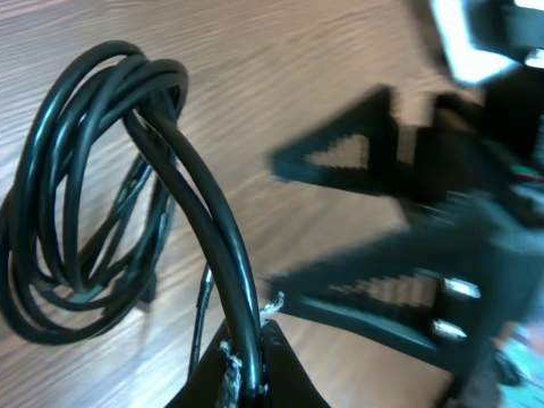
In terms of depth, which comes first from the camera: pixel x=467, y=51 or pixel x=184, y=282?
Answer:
pixel x=467, y=51
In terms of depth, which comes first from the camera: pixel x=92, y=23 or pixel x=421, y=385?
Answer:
pixel x=92, y=23
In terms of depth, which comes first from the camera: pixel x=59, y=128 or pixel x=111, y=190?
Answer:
pixel x=59, y=128
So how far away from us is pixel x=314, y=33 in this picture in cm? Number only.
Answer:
46.8
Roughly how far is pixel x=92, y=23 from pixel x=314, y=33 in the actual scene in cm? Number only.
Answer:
26.5
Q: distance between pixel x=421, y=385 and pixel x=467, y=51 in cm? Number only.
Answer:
45.2
